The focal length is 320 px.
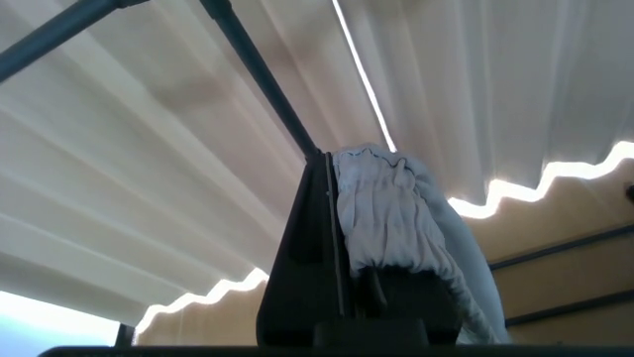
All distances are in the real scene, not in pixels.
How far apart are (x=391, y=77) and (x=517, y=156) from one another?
20.60 inches

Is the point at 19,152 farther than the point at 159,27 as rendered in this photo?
Yes

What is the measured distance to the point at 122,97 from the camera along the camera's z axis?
645mm

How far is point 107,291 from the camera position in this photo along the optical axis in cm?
126.2

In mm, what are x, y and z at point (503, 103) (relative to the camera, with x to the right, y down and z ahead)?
(471, -182, 772)

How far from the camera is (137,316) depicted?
57.28 inches

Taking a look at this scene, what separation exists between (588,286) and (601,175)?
36.2 cm

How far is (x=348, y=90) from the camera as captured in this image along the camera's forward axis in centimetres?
69.5

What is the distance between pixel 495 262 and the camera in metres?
1.005

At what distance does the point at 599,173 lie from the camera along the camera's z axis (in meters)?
1.003

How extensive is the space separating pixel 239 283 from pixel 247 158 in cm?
74.5

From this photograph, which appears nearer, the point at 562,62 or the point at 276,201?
the point at 562,62

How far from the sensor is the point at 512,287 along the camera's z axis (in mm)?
962

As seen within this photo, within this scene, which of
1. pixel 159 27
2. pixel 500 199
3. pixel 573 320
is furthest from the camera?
pixel 500 199

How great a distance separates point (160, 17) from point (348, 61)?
343mm

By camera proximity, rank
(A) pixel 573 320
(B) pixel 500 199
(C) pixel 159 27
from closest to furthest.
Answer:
(C) pixel 159 27 → (A) pixel 573 320 → (B) pixel 500 199

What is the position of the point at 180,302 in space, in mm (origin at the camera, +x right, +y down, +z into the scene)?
(-573, 553, 1430)

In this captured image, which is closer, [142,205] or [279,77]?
[279,77]

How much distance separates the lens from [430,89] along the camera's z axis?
0.719 m

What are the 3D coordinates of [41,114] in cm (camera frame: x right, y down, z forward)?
(-54.3, -13.0, 65.2)

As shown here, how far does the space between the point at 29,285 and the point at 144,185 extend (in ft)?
2.392

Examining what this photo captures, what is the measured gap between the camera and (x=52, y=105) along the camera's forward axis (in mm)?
640

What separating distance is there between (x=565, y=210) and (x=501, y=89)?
542 millimetres
